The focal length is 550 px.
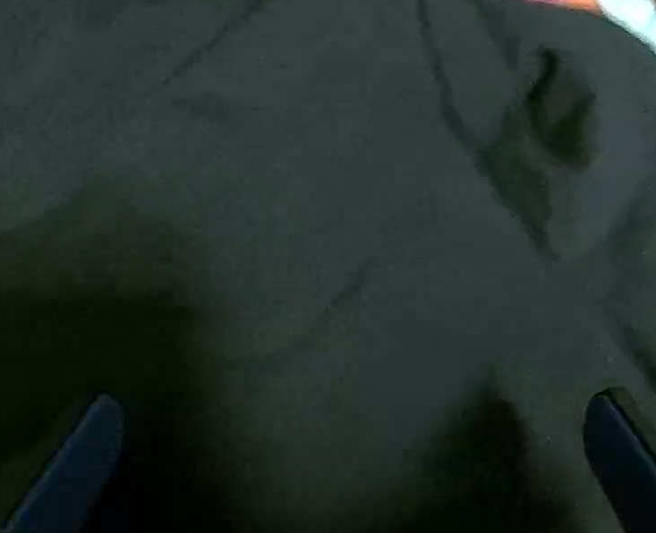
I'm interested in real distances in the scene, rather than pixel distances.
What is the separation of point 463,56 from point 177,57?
113mm

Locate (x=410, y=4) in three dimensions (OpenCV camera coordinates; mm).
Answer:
(36, -115, 219)

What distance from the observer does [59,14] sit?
185mm

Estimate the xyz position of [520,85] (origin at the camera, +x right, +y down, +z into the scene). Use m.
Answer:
(0.078, -0.073, 0.205)

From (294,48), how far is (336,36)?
1.9 cm

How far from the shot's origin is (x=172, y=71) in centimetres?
18.2

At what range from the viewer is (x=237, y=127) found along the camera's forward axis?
172 mm

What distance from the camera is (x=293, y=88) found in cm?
18.8

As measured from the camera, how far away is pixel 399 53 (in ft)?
0.672

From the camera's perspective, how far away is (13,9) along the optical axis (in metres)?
0.182

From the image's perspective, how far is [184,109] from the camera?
173mm

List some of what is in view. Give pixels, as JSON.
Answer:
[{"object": "black shirt", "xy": [201, 206]}]

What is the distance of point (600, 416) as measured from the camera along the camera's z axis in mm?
100

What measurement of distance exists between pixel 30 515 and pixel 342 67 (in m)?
0.178
